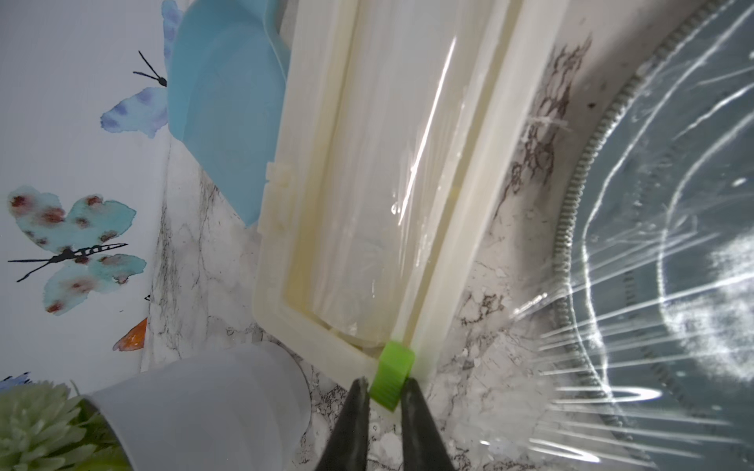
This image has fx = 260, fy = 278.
### What move in the plane perpendicular to the gripper's axis makes the tool tip face the plastic wrap seen at (632, 391) head-on? Give it in centimeters. Number only. Use signs: + is right and up.
[12.3, -3.1]

